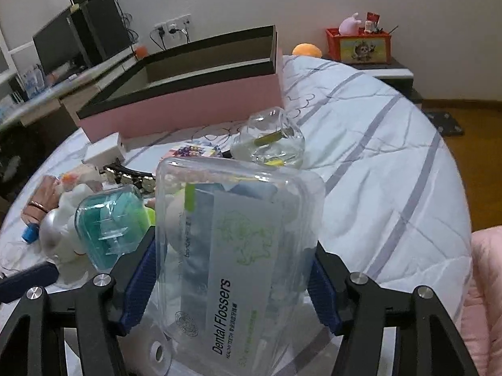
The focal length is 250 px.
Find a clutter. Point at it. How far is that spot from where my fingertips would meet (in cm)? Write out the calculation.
Where the fingertips would meet: pixel (229, 237), depth ~ 12.9 cm
Clutter: pixel (269, 138), depth ~ 18.6 cm
Forward = object depth - fingertip depth = 18.6 - 12.9 = 5.7 cm
Right of the fingertips ~ 3.1 cm
Down from the fingertips ~ -5.9 cm
Straight-line distance = sqrt(forward**2 + right**2 + down**2) = sqrt(5.7**2 + 3.1**2 + (-5.9)**2) = 8.8 cm
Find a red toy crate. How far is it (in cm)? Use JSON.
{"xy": [364, 48], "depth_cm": 97.9}
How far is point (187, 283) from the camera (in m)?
0.089
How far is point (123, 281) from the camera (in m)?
0.074
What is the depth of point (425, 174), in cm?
13.6
